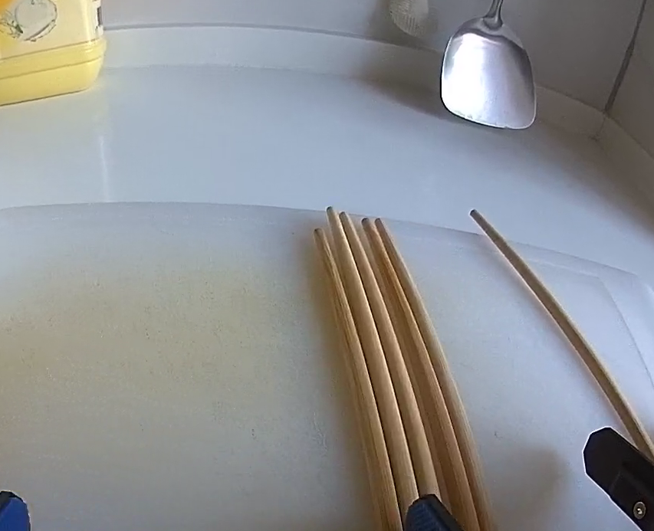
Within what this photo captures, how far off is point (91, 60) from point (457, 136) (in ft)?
0.954

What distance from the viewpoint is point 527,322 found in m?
0.199

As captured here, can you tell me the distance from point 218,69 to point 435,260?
0.281 meters

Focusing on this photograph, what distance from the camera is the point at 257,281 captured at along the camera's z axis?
0.181m

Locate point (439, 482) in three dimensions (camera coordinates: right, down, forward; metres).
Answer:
(0.037, 0.064, 0.131)

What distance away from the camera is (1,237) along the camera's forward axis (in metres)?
0.177

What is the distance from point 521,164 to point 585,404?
0.770ft

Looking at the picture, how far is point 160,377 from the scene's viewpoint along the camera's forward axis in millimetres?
141

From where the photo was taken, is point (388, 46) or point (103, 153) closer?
point (103, 153)

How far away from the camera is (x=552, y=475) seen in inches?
5.66

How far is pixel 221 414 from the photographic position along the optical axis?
0.135 meters

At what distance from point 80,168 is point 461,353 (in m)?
0.219

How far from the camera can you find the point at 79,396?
12.9 centimetres

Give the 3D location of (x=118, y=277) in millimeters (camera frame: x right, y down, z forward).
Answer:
(-80, 3, 170)

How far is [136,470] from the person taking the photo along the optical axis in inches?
4.54

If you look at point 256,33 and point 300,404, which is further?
point 256,33

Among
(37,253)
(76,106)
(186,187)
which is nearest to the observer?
(37,253)
